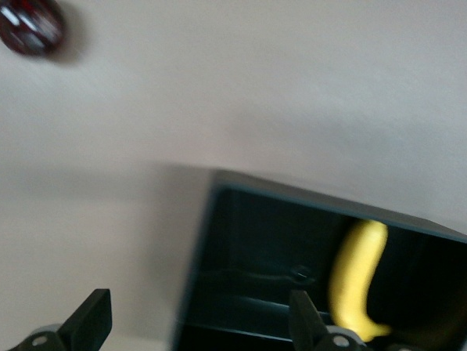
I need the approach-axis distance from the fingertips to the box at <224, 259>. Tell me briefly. Something like 22.6 centimeters.
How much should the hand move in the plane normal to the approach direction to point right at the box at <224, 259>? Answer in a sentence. To center the box at <224, 259> on the tool axis, the gripper moves 1.7 centimeters right and 4.6 centimeters down.
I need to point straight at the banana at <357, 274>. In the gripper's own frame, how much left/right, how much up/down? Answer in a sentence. The gripper should go 17.8 centimeters right and 5.6 centimeters down.
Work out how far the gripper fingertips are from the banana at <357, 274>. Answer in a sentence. I estimate 27.2 centimeters.
